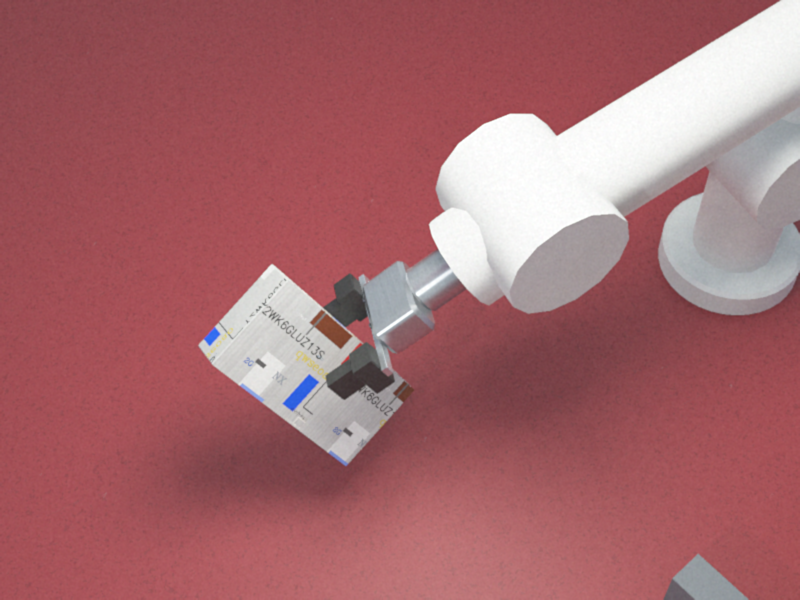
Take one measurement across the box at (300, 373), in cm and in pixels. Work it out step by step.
True size ≈ 9.1 cm
Edge pixels: (270, 408), (342, 326)
Apparent size = √((342 − 270)² + (408 − 326)²) = 109 px
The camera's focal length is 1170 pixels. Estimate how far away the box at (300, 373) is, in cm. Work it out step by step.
Depth = focal length × true size ÷ apparent size = 1170 × 9.1 ÷ 109 = 97.7 cm
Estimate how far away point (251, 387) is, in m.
0.961
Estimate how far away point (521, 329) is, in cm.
119.0
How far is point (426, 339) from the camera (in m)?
1.186
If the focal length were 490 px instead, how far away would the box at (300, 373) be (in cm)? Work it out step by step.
Depth = focal length × true size ÷ apparent size = 490 × 9.1 ÷ 109 = 40.9 cm
